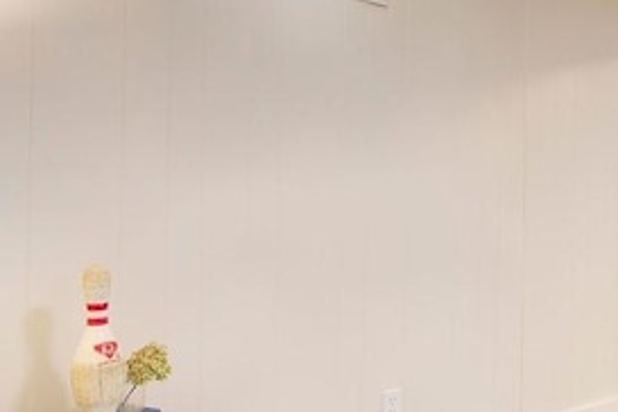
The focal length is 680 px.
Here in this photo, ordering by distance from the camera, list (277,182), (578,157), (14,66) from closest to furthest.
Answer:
(14,66) → (277,182) → (578,157)

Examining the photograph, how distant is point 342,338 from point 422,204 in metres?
0.61

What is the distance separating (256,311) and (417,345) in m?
0.71

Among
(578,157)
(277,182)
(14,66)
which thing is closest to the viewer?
(14,66)

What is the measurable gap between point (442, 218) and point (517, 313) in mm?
609

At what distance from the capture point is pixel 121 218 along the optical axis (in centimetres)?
216

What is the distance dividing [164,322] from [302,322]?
0.48 metres

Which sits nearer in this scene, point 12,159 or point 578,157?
point 12,159

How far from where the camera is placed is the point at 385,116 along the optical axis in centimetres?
260

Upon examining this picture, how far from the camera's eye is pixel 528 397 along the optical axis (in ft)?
9.82

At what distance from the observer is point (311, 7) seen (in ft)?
7.95

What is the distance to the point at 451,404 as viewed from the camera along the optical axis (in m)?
2.78

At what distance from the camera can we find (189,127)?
2244 mm

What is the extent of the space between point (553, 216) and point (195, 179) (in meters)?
1.69

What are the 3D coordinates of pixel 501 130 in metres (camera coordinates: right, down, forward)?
(0.85, -0.33, 2.87)

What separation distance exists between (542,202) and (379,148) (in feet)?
3.05

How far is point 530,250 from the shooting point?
298 centimetres

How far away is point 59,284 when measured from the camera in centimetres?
210

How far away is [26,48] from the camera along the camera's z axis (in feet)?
6.66

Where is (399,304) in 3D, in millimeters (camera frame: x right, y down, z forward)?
(364, 382, 2651)

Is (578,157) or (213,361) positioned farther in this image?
(578,157)

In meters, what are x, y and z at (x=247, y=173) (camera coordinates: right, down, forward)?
(-0.19, -0.11, 2.34)

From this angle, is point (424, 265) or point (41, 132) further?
point (424, 265)
